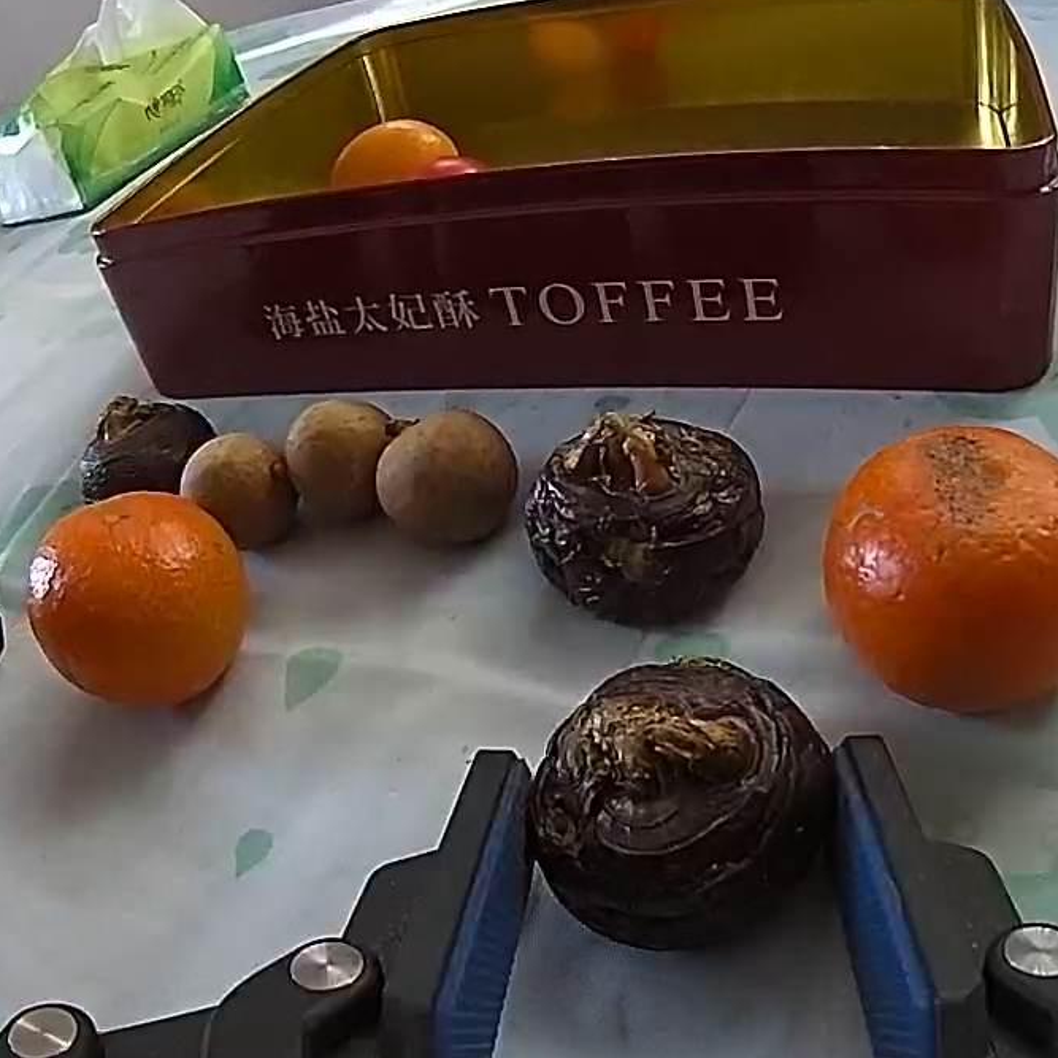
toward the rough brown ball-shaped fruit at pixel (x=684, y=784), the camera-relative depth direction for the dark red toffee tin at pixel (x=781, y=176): closer
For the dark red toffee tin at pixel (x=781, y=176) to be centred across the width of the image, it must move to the left.
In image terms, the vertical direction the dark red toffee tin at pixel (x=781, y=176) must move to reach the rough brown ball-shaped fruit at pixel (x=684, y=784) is down.
